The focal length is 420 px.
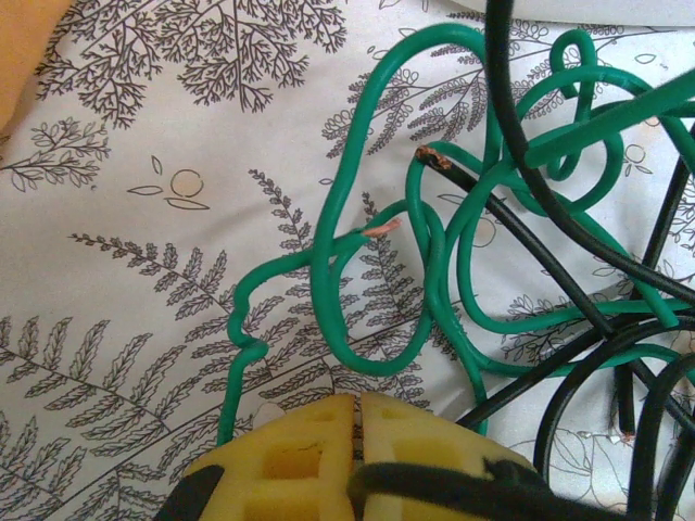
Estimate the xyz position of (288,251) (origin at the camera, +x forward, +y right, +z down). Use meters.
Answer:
(0.101, -0.015, -0.002)

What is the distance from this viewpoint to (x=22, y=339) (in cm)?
9.2

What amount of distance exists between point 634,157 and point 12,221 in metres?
0.158

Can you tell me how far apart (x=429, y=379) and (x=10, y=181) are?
0.108m

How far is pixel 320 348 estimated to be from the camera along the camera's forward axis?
0.323ft

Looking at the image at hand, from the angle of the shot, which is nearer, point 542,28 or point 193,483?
point 193,483

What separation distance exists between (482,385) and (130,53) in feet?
0.390

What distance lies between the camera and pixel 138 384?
93 mm

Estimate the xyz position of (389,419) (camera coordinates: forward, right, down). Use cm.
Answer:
(7.8, 0.7, 2.9)

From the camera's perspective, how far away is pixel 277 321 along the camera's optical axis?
0.098m

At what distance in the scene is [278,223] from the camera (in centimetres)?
10.2

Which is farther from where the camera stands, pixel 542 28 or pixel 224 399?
pixel 542 28

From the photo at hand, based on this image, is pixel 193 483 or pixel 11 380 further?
pixel 11 380

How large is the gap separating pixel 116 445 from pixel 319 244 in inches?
2.45

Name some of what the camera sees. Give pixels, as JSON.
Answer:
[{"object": "green cable", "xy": [326, 293]}, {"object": "black cables", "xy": [565, 223]}]

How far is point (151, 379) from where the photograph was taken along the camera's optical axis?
0.305ft

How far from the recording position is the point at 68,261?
0.095m

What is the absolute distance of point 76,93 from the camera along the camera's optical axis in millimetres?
102
